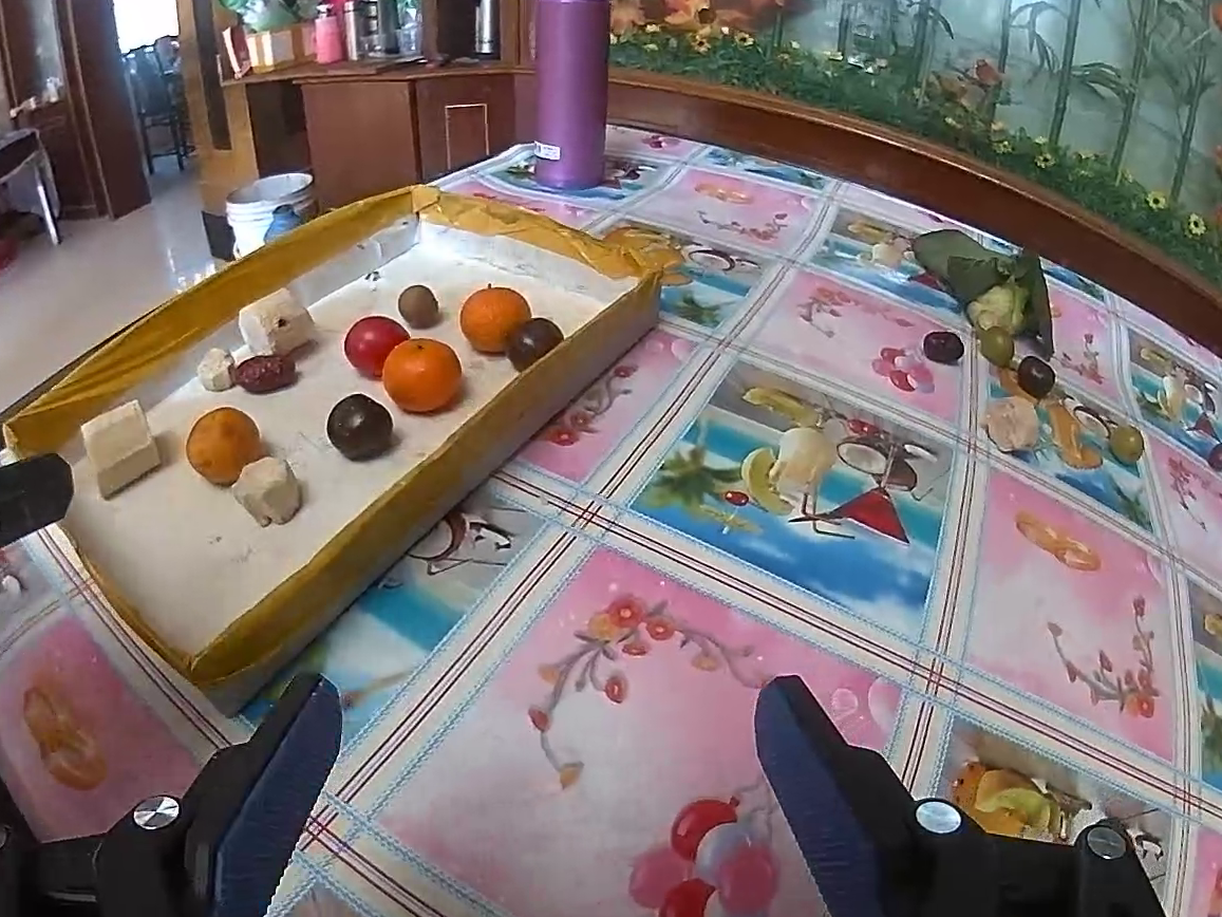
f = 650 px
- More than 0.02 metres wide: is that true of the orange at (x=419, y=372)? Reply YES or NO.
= YES
